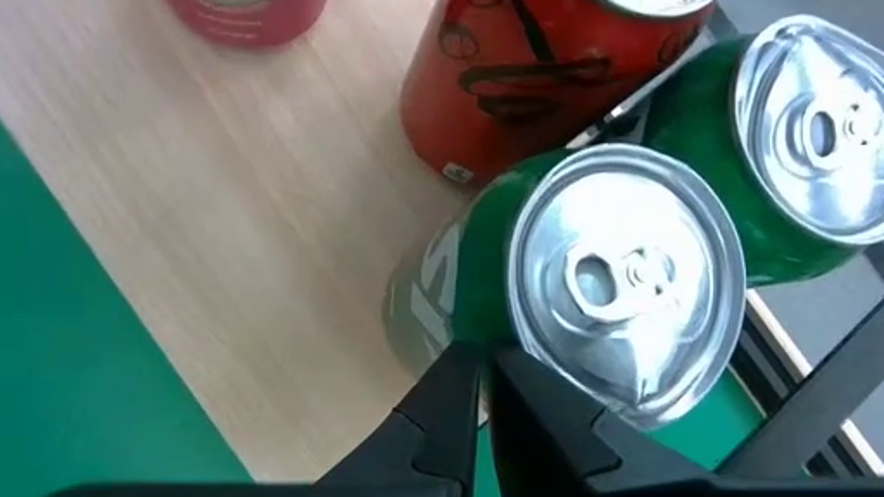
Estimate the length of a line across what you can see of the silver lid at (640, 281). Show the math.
Real size ≈ 5.2 cm
Endpoints: (526, 202), (732, 345)
Size in the image = √((732 - 526)² + (345 - 202)²) = 251 px
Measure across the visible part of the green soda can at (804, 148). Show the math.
Real size ≈ 5.8 cm
Endpoints: (724, 42), (874, 242)
Size in the image = √((874 - 724)² + (242 - 42)²) = 250 px
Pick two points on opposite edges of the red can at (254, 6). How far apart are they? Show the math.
Real size ≈ 5.4 cm
Endpoints: (173, 6), (323, 6)
Size in the image = 323 - 173 = 150 px
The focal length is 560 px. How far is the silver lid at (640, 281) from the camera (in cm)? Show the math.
Depth = focal length · real size / size in the image = 560 · 5.2 / 251 = 11.6 cm
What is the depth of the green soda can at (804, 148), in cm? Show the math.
Depth = focal length · real size / size in the image = 560 · 5.8 / 250 = 13.0 cm
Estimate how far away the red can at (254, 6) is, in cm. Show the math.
Depth = focal length · real size / size in the image = 560 · 5.4 / 150 = 20.2 cm
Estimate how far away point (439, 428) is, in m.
0.069
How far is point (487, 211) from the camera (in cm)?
12.1
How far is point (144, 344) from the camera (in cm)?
23.7
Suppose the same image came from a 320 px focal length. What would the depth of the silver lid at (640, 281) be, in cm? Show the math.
Depth = focal length · real size / size in the image = 320 · 5.2 / 251 = 6.6 cm
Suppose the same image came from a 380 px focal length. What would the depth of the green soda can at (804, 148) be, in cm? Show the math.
Depth = focal length · real size / size in the image = 380 · 5.8 / 250 = 8.8 cm
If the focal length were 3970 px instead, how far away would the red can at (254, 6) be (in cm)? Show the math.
Depth = focal length · real size / size in the image = 3970 · 5.4 / 150 = 142.9 cm
